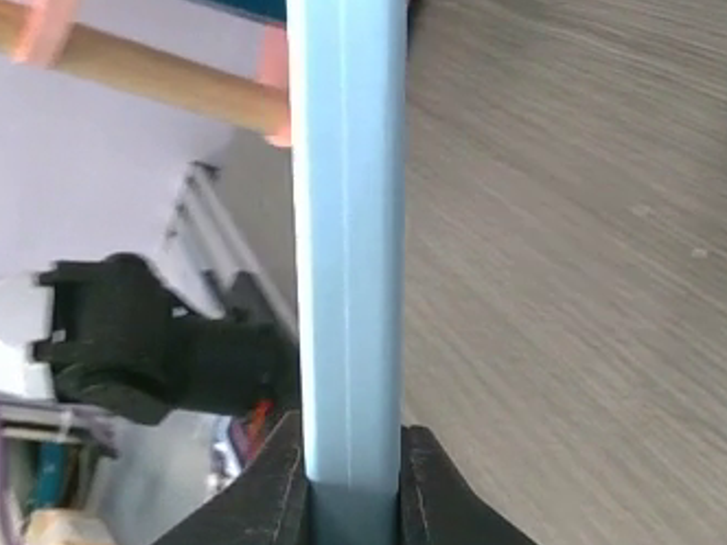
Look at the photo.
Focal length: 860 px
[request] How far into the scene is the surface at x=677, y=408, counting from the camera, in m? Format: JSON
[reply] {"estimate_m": 0.289}
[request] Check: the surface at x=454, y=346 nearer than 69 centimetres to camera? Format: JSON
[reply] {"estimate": true}
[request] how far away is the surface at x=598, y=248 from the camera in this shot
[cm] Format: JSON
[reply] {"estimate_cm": 34.0}
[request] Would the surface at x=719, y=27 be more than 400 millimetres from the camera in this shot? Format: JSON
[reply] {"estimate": false}
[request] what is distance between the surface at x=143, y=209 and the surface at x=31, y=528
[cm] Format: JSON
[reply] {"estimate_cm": 33.0}
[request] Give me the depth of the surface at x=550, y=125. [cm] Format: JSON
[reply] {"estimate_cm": 38.2}
